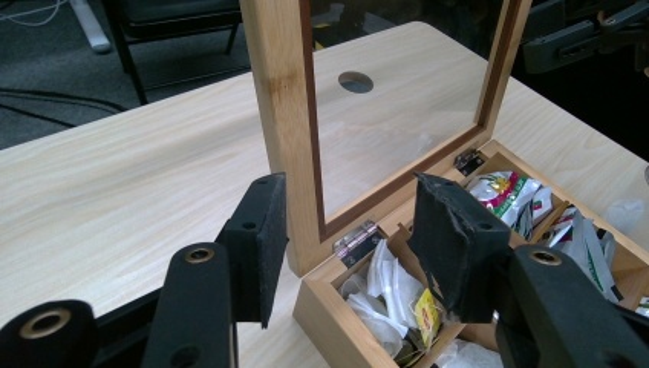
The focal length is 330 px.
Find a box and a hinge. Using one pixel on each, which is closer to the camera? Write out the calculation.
Box: pixel (328, 123), depth ≈ 16.8 cm
Hinge: pixel (362, 239), depth ≈ 22.4 cm
Comparison: 16.8 < 22.4
Closer: box
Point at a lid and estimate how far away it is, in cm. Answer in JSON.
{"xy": [371, 118], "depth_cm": 19.2}
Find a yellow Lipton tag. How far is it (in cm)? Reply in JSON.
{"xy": [426, 315], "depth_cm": 21.1}
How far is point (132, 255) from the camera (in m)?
0.267
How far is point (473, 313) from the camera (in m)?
0.079
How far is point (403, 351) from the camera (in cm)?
20.0
